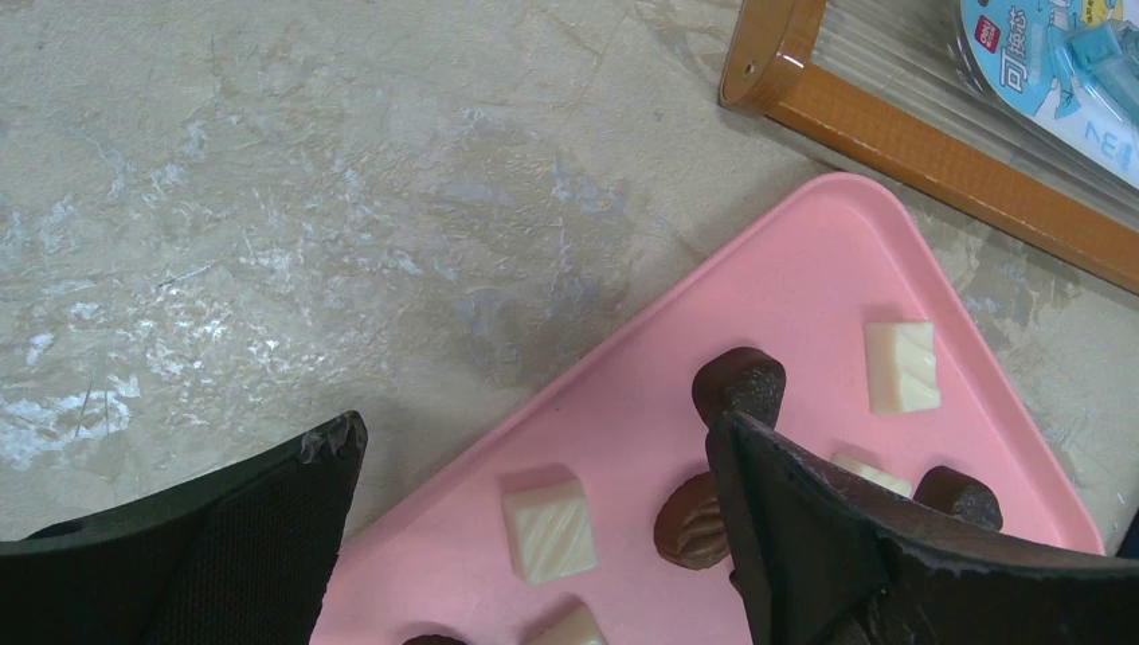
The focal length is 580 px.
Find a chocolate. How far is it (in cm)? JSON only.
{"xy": [689, 536], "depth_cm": 18.9}
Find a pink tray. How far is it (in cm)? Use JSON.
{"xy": [828, 268], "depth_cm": 21.8}
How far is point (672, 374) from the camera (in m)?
0.20
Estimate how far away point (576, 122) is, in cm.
19.7
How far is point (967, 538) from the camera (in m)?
0.07
